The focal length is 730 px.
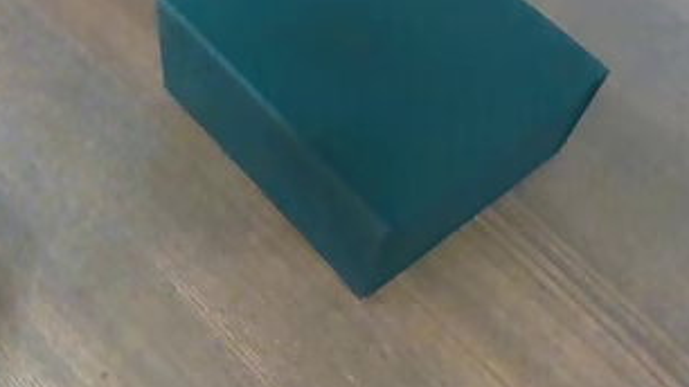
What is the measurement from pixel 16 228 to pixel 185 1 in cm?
17.2

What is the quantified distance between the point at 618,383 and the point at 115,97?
37.1cm

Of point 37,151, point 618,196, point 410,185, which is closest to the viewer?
point 410,185

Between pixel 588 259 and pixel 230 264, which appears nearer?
pixel 230 264

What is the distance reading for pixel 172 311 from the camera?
420mm

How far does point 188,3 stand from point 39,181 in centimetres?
14.7

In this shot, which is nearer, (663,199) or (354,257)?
(354,257)

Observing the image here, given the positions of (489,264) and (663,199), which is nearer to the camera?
(489,264)

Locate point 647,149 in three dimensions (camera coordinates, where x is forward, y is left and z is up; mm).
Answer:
(530, -210, 29)

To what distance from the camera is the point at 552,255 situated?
47.3 cm

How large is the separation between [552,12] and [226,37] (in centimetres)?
28.9

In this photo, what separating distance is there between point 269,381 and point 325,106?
156mm

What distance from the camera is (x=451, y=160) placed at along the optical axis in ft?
1.31

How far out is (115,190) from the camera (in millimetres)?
462

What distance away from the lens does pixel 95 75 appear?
0.51 metres

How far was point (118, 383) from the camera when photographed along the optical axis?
0.39 metres

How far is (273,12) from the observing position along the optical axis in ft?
1.45

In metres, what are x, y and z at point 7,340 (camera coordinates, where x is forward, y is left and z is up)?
(0.398, 0.193, -0.084)

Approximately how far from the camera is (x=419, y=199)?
0.38 m

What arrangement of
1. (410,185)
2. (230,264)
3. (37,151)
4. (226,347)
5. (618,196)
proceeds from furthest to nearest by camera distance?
(618,196)
(37,151)
(230,264)
(226,347)
(410,185)

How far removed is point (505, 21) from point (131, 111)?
24.9 centimetres

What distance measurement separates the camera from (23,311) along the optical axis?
409 mm

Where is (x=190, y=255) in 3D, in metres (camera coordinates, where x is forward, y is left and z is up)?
(0.443, 0.095, -0.038)
